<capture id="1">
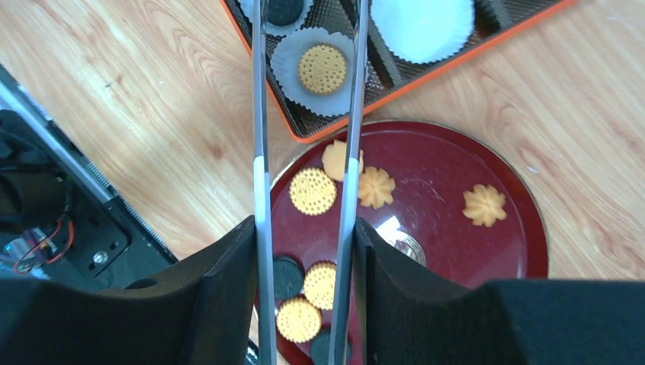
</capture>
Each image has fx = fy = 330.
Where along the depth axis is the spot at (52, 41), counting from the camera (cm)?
About 34.8 cm.
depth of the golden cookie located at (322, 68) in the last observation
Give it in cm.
The depth is 32.1 cm.
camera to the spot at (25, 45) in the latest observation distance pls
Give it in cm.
The depth is 35.0 cm.
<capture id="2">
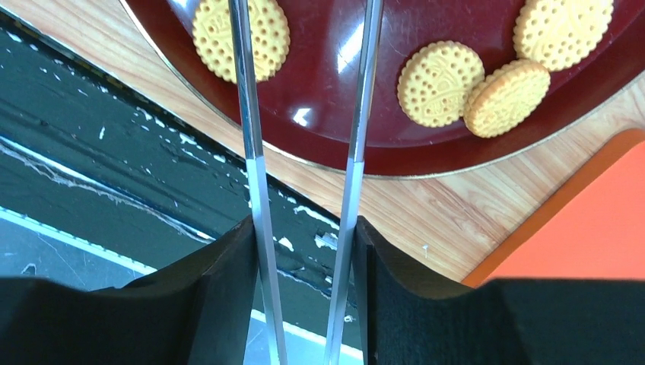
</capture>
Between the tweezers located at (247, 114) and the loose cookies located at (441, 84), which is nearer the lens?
The tweezers is nearer the lens.
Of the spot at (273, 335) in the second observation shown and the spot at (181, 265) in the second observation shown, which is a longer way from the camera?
The spot at (273, 335) in the second observation shown lies farther out.
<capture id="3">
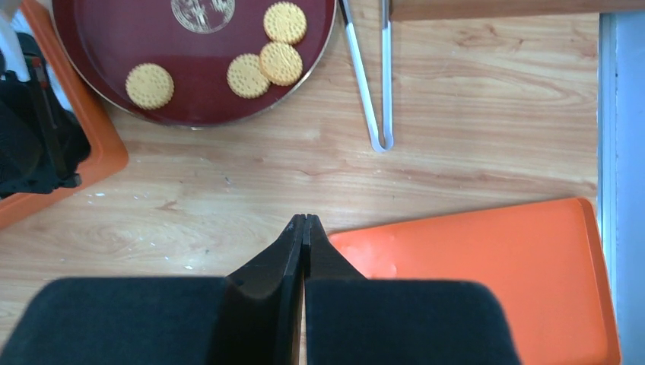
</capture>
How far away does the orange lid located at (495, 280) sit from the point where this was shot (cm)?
Estimated at 37.8 cm.
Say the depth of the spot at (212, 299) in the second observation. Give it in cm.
About 8.1 cm from the camera.
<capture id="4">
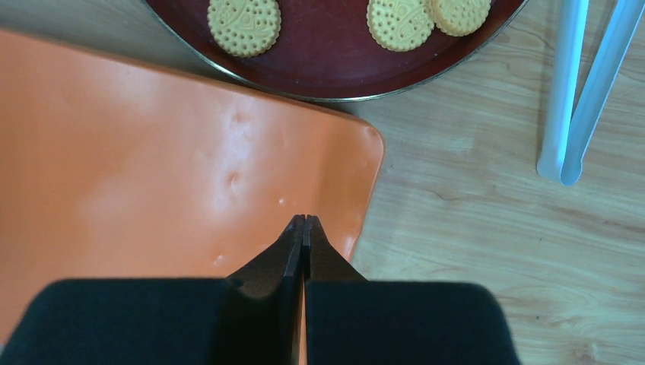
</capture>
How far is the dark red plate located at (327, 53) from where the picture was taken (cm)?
23.5 cm from the camera.
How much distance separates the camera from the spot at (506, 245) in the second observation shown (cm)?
Its depth is about 26.9 cm.
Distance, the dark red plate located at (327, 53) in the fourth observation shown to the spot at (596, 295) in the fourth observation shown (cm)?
That's roughly 33.1 cm.
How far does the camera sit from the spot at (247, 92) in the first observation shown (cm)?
Its depth is about 34.3 cm.
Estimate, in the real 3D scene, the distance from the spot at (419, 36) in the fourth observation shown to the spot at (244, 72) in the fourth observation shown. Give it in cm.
Looks like 12.3 cm.
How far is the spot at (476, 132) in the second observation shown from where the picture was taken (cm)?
I'd say 19.4 cm.
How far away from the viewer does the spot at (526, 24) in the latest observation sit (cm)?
Maybe 23.8 cm.
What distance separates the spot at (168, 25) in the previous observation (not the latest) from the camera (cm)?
I'd estimate 37.0 cm.
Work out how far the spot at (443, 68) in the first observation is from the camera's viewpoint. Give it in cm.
Approximately 27.7 cm.
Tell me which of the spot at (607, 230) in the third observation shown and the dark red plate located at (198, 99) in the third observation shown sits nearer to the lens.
The dark red plate located at (198, 99) in the third observation shown is in front.
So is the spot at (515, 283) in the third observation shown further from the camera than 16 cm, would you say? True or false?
True
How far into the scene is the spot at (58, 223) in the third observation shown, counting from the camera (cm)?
Depth: 34.8 cm.
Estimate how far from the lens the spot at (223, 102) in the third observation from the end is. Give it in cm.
About 17.3 cm from the camera.
